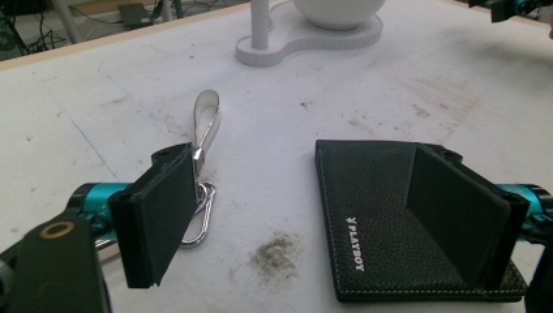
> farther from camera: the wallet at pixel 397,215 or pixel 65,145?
Pixel 65,145
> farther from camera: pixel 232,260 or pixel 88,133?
Pixel 88,133
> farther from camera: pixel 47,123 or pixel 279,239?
Pixel 47,123
